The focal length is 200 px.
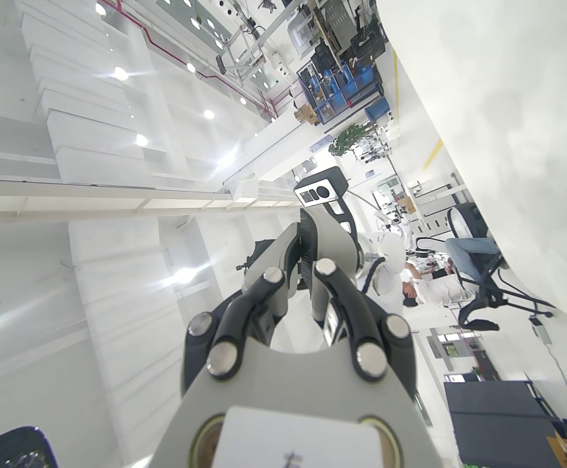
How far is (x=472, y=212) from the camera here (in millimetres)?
2274

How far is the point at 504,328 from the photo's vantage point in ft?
10.279

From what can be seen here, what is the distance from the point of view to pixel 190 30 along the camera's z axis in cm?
447.8

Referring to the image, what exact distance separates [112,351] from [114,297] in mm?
876

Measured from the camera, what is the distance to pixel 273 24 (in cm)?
352.8

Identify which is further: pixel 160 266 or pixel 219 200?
pixel 219 200

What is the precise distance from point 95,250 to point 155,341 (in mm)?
2029

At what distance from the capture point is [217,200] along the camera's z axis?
5.241m

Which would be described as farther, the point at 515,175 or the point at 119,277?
the point at 119,277

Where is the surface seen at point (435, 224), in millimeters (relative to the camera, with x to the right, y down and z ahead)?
(2194, 83, 3197)

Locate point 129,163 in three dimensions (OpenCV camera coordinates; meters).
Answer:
(-3.262, -1.060, 3.763)

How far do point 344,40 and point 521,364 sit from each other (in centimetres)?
599.7

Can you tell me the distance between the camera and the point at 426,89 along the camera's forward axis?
349 mm

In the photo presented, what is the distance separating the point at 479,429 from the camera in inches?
123.78

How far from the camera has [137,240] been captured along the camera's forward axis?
403.6 centimetres

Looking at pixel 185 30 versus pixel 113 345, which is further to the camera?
pixel 185 30

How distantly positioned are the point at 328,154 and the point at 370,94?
239.5 centimetres

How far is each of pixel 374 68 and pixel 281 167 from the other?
336.6cm

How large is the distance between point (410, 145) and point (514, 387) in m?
4.597

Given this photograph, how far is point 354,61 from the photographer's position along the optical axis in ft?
11.112

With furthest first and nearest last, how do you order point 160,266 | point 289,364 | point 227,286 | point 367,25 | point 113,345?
point 227,286, point 160,266, point 113,345, point 367,25, point 289,364

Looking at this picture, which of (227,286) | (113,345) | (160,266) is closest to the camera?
(113,345)

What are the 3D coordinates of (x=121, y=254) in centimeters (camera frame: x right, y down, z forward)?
(-344.1, 67.7, 379.3)
